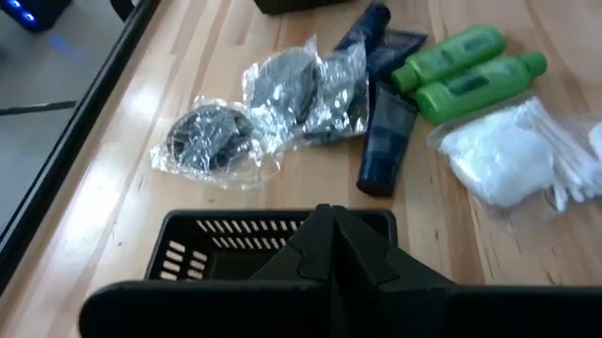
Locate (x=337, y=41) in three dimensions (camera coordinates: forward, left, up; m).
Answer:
(0.347, -0.039, 0.149)

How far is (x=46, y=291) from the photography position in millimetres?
270

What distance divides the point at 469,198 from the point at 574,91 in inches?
5.17

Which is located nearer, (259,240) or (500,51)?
(259,240)

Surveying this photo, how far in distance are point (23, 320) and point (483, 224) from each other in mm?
379

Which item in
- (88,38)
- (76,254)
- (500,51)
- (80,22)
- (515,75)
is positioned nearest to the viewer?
(515,75)

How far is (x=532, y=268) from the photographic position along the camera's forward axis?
18.8cm

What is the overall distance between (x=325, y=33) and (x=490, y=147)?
9.23 inches

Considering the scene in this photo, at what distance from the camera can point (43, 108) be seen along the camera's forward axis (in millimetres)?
2091

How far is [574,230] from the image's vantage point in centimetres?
19.3

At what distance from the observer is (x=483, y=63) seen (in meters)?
0.255

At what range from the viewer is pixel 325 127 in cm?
25.6

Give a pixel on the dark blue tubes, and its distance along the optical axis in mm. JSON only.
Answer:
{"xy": [386, 141], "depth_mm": 230}

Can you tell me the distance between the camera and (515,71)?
23.7cm

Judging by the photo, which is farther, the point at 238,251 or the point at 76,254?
the point at 76,254

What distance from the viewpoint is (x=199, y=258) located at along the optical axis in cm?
23.8

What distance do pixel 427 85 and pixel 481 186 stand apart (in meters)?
0.100

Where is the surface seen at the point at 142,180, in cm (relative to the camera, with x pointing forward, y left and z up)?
(31.0, 16.4, -0.9)
